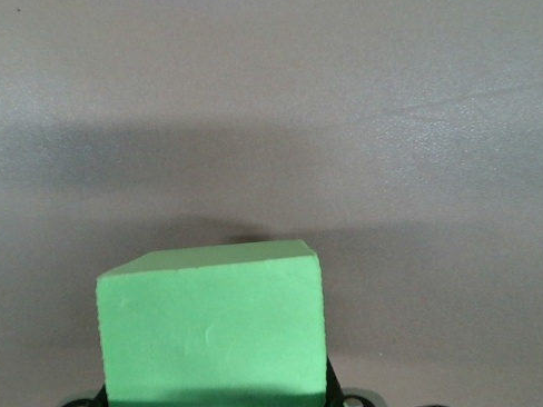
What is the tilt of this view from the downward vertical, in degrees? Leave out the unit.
9

